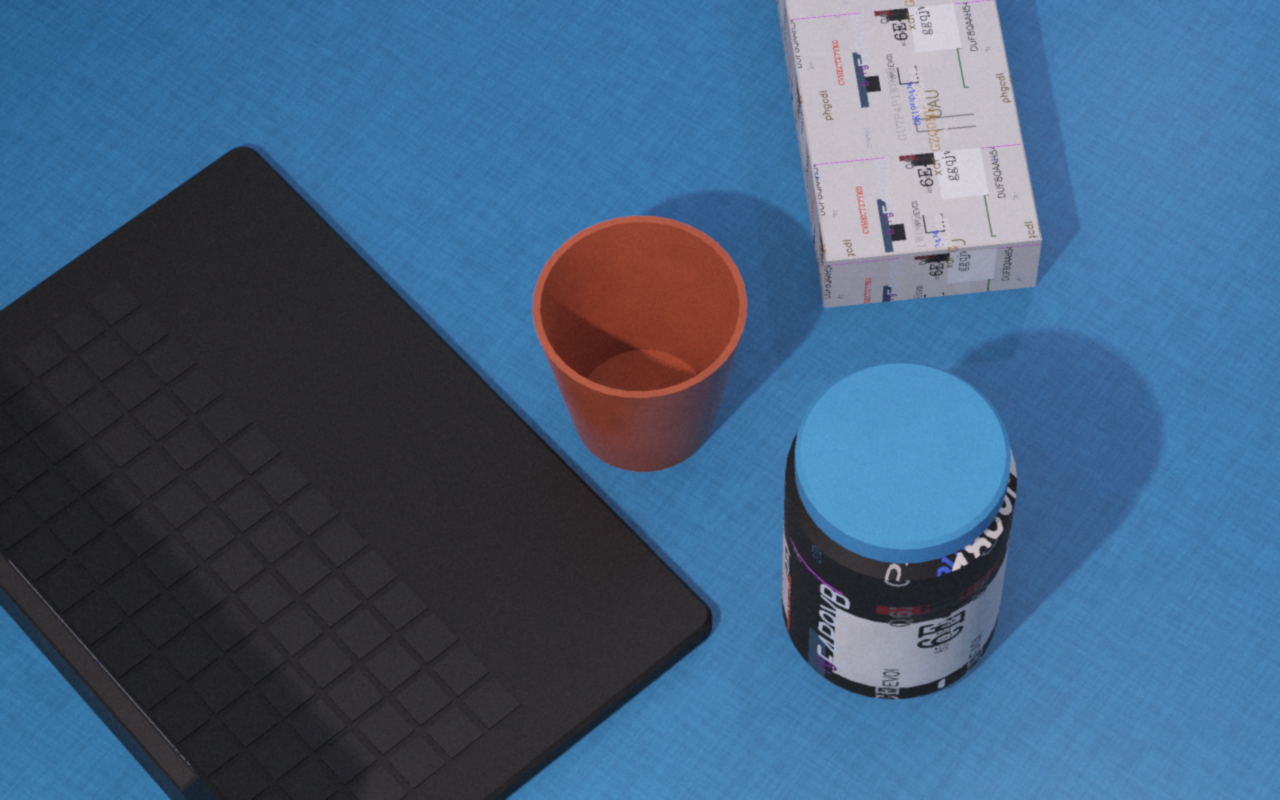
Depth to the laptop at (303, 521), please. Measure in m. Number only.
1.42
Roughly how far is the jar at (896, 529) from the laptop at (303, 521) in the actual scene? Measure in m. Number only.
0.27
Are the camera and the cup at (641, 336) more than 0.9 meters apart? Return a boolean.
True
What's the z-distance of the jar at (896, 529) from the camera? Measure in m. Number only.
1.28
I want to know how far the spot at (192, 526) is from the camera. Measure in m. Number only.
1.42
What's the distance between the cup at (641, 336) and the spot at (972, 213)? Measure in m. Number only.
0.15
What distance separates the spot at (580, 233) from the camera? Measure in m. Number only.
1.40
How far away does the spot at (307, 683) sit from the point where this was shot? Measure in m. Number only.
1.38
